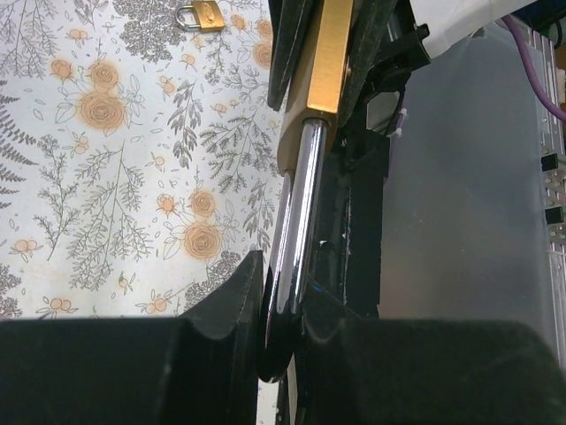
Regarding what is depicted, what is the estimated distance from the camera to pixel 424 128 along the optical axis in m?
0.553

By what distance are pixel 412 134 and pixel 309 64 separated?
0.498 metres

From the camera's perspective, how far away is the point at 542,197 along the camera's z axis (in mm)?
650

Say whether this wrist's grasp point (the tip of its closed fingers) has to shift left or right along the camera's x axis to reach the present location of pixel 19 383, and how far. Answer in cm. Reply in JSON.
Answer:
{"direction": "left", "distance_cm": 2.1}

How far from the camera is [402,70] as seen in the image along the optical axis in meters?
0.384

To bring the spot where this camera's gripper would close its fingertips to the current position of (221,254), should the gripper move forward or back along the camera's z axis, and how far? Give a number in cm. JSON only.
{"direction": "forward", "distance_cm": 23.2}

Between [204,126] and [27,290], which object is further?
[204,126]

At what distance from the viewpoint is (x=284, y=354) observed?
9.1 centimetres

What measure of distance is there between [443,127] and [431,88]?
70mm

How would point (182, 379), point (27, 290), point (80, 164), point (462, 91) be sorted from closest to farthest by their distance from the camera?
point (182, 379) → point (27, 290) → point (80, 164) → point (462, 91)

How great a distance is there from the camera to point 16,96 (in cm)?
33.1

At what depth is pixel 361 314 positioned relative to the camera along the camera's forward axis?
436mm

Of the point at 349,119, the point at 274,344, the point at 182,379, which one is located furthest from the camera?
the point at 349,119

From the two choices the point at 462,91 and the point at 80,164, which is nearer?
the point at 80,164

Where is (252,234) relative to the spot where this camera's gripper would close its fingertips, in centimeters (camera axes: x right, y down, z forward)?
(-2.6, 0.3, 25.1)

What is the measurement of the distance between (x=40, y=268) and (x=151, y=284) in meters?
0.099

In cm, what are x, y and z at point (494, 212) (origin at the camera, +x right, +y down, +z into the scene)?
(37.2, -0.5, 58.4)

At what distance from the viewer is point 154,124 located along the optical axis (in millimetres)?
380

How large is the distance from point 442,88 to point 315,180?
1.992 feet

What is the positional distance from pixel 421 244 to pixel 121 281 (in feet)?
1.308

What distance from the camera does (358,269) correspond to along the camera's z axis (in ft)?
1.468

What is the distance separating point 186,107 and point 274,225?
0.558ft

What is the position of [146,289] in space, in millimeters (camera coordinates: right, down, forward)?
(-129, 74, 344)

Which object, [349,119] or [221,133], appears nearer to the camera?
[221,133]

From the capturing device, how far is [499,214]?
0.588 metres

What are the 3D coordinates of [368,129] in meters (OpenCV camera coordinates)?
(0.134, -0.124, 0.502)

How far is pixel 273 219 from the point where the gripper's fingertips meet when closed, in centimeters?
26.5
